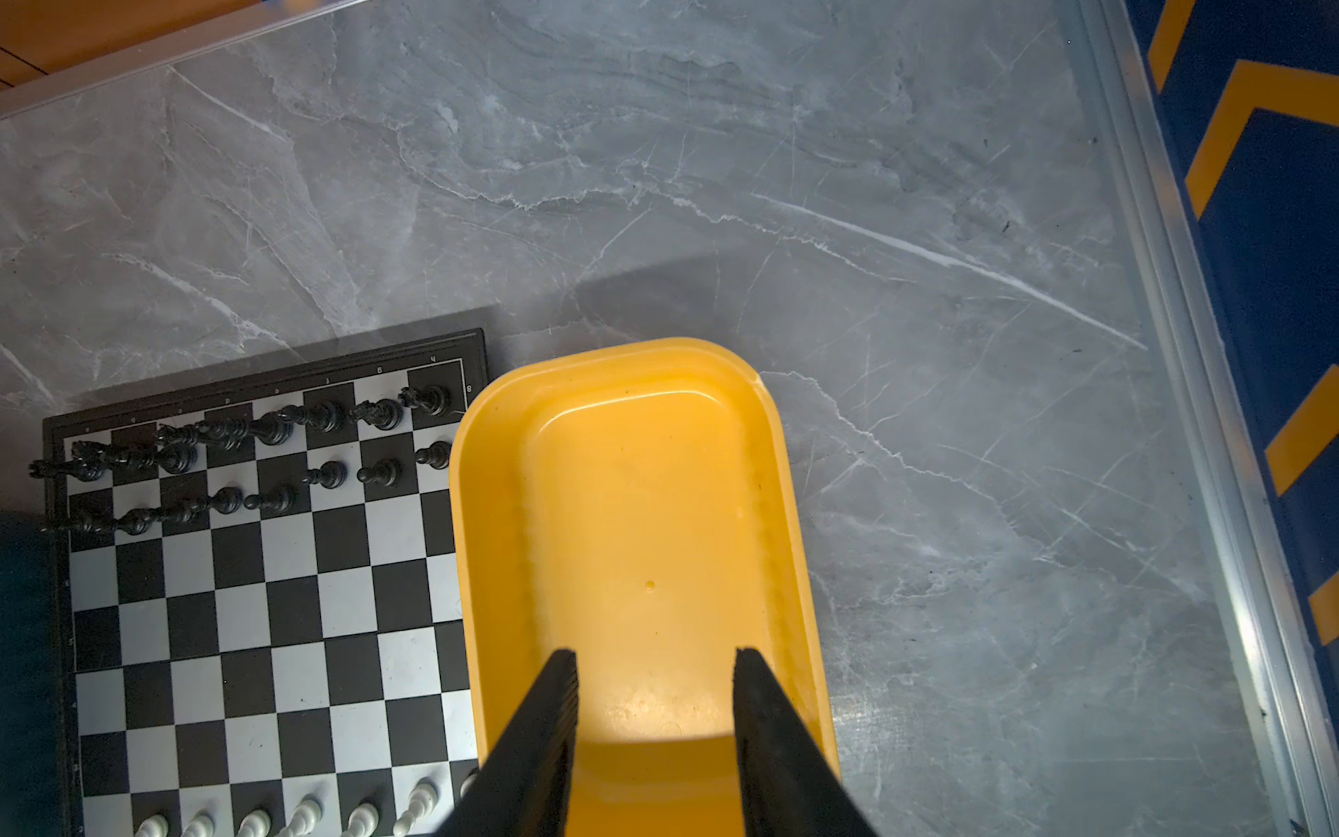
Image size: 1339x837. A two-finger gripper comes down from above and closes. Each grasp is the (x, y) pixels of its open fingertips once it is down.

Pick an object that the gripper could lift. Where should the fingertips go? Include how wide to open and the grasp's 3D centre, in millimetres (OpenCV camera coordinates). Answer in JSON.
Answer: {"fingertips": [[324, 439], [338, 509]], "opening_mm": 41, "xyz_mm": [-194, 39, 284]}

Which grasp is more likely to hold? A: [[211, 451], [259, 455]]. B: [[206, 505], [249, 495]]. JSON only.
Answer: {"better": "B", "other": "misses"}

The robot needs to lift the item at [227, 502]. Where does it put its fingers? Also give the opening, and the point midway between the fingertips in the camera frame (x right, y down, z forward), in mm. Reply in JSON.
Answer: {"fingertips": [[211, 538], [242, 463]], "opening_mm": 47, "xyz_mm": [-264, 56, 291]}

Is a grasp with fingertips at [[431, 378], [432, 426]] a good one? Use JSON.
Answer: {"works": true}

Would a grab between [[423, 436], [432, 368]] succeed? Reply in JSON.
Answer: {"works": true}

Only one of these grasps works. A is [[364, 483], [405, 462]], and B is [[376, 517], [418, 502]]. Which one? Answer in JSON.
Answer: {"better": "A", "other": "misses"}

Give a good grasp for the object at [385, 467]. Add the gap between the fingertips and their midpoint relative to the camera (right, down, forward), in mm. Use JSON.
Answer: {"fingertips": [[363, 492], [407, 453]], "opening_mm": 35, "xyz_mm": [-159, 38, 279]}

